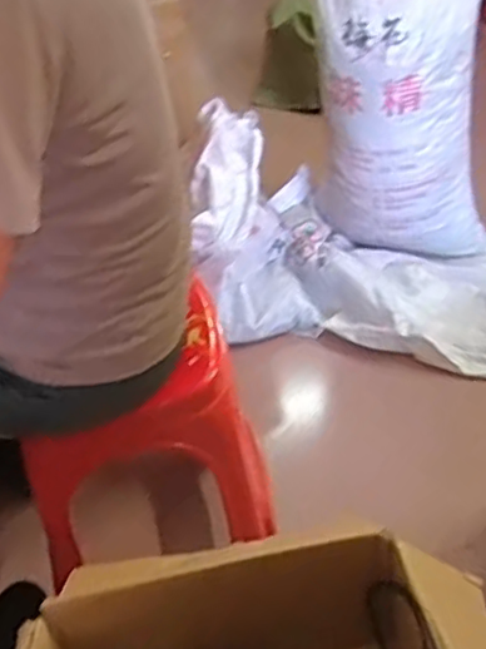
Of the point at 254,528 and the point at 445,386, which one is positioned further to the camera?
the point at 445,386

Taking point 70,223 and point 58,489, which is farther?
point 58,489

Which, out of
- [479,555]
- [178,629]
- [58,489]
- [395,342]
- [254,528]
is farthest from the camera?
[395,342]

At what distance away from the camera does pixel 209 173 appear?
135.9 cm

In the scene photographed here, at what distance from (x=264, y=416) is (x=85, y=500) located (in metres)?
0.625

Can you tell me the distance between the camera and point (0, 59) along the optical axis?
1.667 ft

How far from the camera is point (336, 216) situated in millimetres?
1657

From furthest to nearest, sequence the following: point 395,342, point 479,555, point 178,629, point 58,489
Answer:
point 395,342 → point 479,555 → point 58,489 → point 178,629

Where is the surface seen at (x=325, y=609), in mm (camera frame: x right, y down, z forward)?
(65, 225, 619)

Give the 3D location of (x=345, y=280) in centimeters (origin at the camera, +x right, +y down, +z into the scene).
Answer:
(21.0, -9.2, 155.4)

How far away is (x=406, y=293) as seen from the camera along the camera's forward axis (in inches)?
61.46

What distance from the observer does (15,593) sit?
110.0 centimetres

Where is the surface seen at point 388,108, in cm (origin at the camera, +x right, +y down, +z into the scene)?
(27.5, -40.8, 140.2)

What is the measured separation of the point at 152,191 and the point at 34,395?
0.252m

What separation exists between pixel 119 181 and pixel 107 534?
27.05 inches

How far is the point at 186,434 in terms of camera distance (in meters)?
0.976

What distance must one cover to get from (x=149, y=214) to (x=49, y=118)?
6.69 inches

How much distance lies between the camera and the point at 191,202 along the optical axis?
4.543ft

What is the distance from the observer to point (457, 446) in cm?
158.5

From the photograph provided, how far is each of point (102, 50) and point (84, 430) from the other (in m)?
0.499

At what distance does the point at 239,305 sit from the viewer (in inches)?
60.49

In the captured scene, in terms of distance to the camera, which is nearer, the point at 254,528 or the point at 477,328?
the point at 254,528

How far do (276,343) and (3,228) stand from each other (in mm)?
1066
